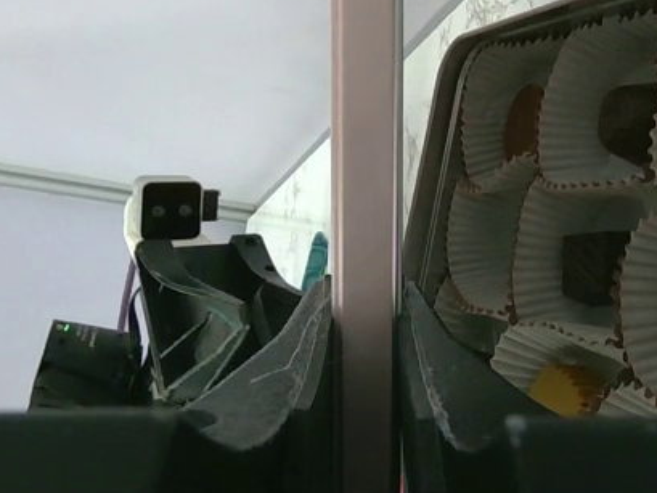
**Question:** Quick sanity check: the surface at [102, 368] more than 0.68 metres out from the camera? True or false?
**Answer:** false

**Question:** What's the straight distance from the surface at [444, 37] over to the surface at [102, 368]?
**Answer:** They're about 32 centimetres apart.

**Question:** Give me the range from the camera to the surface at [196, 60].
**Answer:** I'd estimate 59 centimetres.

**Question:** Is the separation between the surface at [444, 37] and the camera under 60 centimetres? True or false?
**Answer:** true

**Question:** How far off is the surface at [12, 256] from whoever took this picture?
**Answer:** Its depth is about 101 centimetres.

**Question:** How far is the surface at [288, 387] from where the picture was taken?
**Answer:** It's 9 centimetres away.

